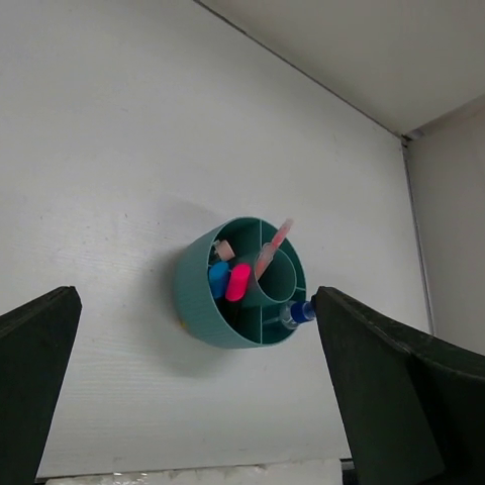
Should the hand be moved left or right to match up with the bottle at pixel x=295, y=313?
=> Right
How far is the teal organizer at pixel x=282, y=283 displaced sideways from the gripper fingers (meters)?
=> 0.087m to the right
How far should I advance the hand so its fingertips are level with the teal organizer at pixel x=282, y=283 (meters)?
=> Approximately 0.171m
